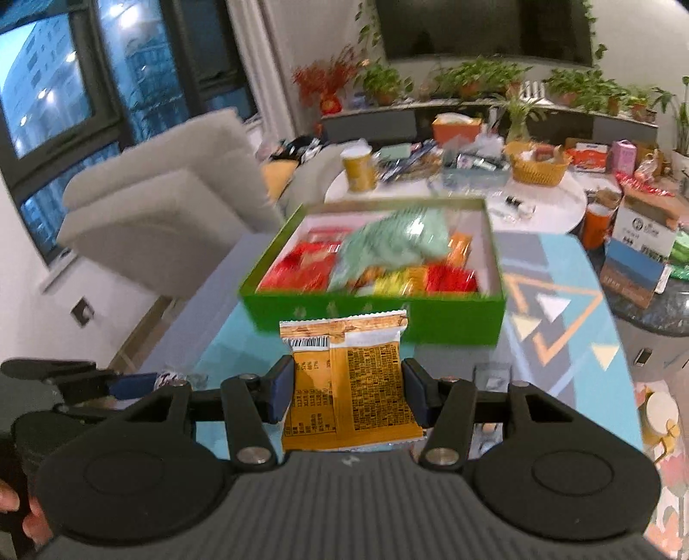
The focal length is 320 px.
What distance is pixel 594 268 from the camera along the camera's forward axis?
0.57 m

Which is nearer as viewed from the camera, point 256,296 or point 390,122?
point 256,296

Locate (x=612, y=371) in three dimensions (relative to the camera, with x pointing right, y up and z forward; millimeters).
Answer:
(260, -83, 226)

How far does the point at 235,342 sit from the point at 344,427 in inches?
11.09

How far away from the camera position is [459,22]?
1.50m

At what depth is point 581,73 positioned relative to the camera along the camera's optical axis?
55.98 inches

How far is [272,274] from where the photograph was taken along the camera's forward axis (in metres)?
0.39

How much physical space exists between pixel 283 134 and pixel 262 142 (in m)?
0.19

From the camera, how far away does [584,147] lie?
61.01 inches

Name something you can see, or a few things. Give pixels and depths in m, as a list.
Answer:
- orange-yellow snack bag [349, 379]: 0.132 m
- green box [452, 319]: 0.278 m
- round white table [551, 203]: 0.651 m

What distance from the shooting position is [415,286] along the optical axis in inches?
11.36

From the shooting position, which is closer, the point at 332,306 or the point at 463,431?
the point at 463,431

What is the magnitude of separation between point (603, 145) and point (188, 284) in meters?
2.52

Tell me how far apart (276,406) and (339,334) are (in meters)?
0.05

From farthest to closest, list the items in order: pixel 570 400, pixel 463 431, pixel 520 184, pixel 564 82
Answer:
pixel 564 82 > pixel 520 184 > pixel 570 400 > pixel 463 431

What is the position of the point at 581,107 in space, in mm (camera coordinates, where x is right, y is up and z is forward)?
(1618, 1241, 1512)

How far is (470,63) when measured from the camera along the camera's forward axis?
1.64m

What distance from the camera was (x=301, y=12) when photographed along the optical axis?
5.539 ft
